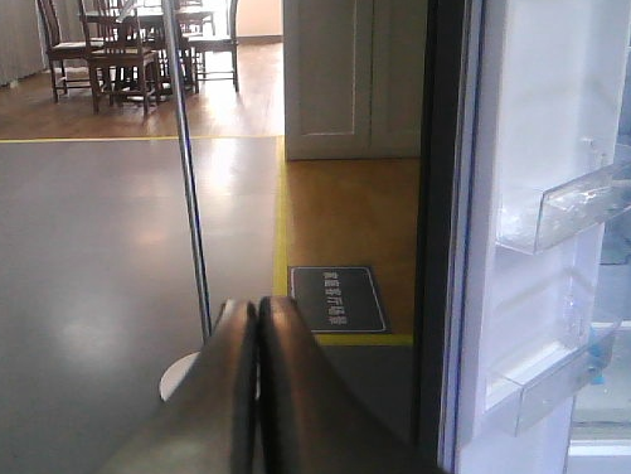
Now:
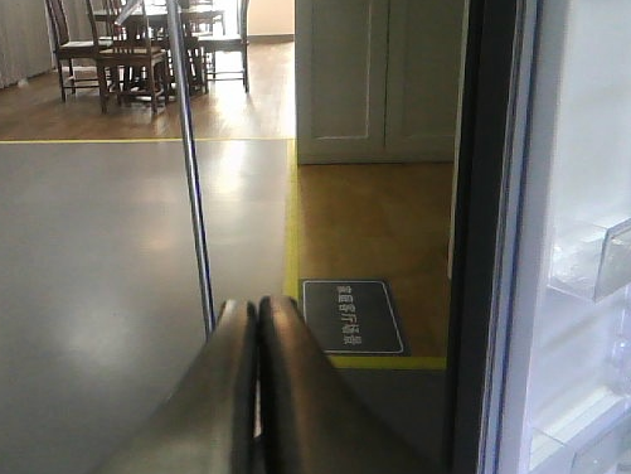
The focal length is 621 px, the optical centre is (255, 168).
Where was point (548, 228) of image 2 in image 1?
[495, 195]
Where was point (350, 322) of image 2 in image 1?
[336, 304]
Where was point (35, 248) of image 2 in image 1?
[32, 242]
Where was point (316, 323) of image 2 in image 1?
[303, 305]
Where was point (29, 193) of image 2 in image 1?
[24, 190]
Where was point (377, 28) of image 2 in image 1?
[362, 28]
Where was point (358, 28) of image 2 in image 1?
[343, 28]
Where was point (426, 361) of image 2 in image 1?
[406, 339]
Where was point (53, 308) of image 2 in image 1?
[51, 296]
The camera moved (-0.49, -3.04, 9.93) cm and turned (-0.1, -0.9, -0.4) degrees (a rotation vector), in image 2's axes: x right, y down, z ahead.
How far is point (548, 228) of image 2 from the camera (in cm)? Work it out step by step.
Match in image 1: (495, 195)
Lens distortion: small
Corrected for the turn = (495, 195) rotated by (0.1, 0.9, 0.4) degrees = (506, 196)
Shift in x = 506 - 548 = -42 px
Pixels from centre = 506 - 255 = 251 px
Depth = (focal length × move right - pixels from centre × move ahead) / shift = (621 × (-0.49) - 251 × 9.93) / (-42) = (-304.29 - 2492.43) / (-42) = -2796.72 / (-42) = 66.6 cm
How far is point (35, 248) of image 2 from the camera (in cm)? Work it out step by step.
Match in image 1: (32, 242)
Lens distortion: small
Corrected for the turn = (32, 242) rotated by (0.1, 0.9, 0.4) degrees = (42, 239)
Shift in y = 239 - 248 = -9 px, too small to triangulate
Depth by eye ≈ 257.0 cm
